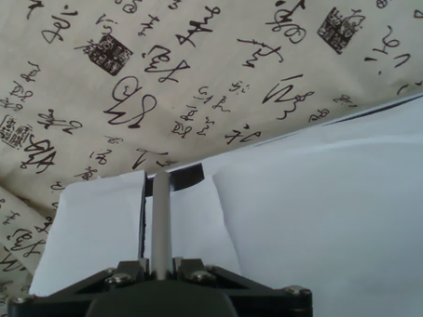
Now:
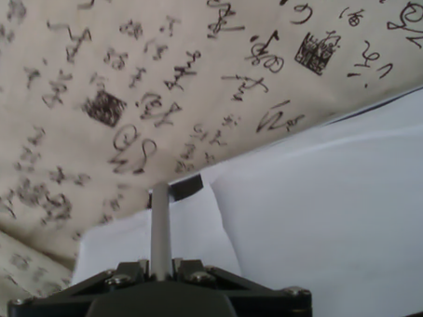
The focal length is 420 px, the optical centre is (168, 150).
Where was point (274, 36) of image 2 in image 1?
[300, 5]
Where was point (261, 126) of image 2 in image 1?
[268, 98]
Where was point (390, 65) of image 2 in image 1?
[408, 55]
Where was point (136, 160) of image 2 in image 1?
[133, 114]
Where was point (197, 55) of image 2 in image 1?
[216, 11]
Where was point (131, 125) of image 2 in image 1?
[134, 77]
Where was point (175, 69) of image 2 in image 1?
[190, 23]
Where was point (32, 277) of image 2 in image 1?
[3, 220]
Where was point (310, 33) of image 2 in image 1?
[336, 8]
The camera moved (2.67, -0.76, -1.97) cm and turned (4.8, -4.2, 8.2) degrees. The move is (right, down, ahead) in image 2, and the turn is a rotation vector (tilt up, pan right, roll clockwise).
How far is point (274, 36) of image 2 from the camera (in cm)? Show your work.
Same point in image 1: (300, 5)
Lens distortion: small
Corrected for the turn = (300, 5) rotated by (-4.8, 4.2, -8.2) degrees = (311, 21)
Shift in x = 311 − 274 = 37 px
Pixels from centre = 311 − 168 = 143 px
Depth = (focal length × move right − pixels from centre × move ahead) / shift = (420 × 2.67 − 143 × (-1.97)) / 37 = (1121.4 − (-281.71)) / 37 = 1403.11 / 37 = 37.9 cm
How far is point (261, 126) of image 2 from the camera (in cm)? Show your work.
Same point in image 1: (268, 98)
Lens distortion: small
Corrected for the turn = (268, 98) rotated by (-4.8, 4.2, -8.2) degrees = (294, 117)
Shift in x = 294 − 261 = 33 px
Pixels from centre = 294 − 168 = 126 px
Depth = (focal length × move right − pixels from centre × move ahead) / shift = (420 × 2.67 − 126 × (-1.97)) / 33 = (1121.4 − (-248.22)) / 33 = 1369.62 / 33 = 41.5 cm
